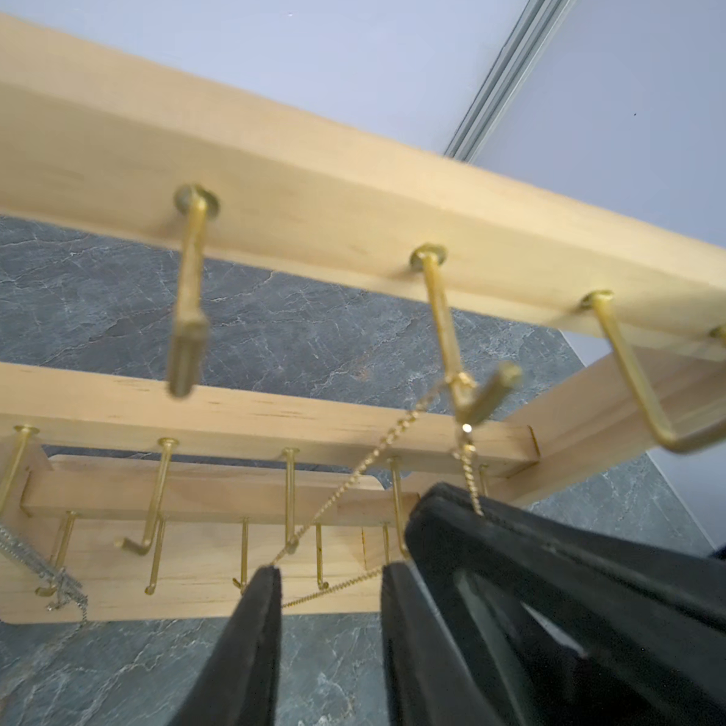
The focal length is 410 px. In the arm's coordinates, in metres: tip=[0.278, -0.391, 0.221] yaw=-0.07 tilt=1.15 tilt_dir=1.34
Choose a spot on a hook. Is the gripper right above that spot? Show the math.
Hook: pixel (443, 324)
Where the gripper would land: (212, 650)
Error right in the picture ≈ -0.001 m
Error up in the picture ≈ 0.026 m
Picture right, in the arm's axes = (cos(yaw), sin(yaw)) = (cos(-0.07), sin(-0.07)) = (0.998, -0.070)
Picture up, in the arm's axes = (-sin(yaw), cos(yaw)) = (0.070, 0.998)
Move = error right × picture right + error up × picture up = -0.001 × (0.998, -0.070) + 0.026 × (0.070, 0.998) = (0.001, 0.026) m
New position = tip + move = (0.278, -0.391) + (0.001, 0.026) = (0.279, -0.365) m
Length of the move = √(0.001² + 0.026²) = 0.026 m
Lined up (within 0.02 m)? 0.026 ≥ 0.02, so no
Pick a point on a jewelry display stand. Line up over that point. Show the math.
Jewelry display stand: pixel (304, 203)
Where the gripper would land: (212, 650)
Error right in the picture ≈ -0.026 m (measured in the arm's xy plane; from this camera angle, the point appears right of the landing spot)
Error up in the picture ≈ 0.041 m
Picture right, in the arm's axes = (cos(yaw), sin(yaw)) = (cos(-0.07), sin(-0.07)) = (0.998, -0.070)
Picture up, in the arm's axes = (-sin(yaw), cos(yaw)) = (0.070, 0.998)
Move = error right × picture right + error up × picture up = -0.026 × (0.998, -0.070) + 0.041 × (0.070, 0.998) = (-0.023, 0.043) m
New position = tip + move = (0.278, -0.391) + (-0.023, 0.043) = (0.255, -0.348) m
Length of the move = √((-0.023)² + 0.043²) = 0.049 m
Lined up to begin with (within 0.02 m)? 0.049 ≥ 0.02, so no
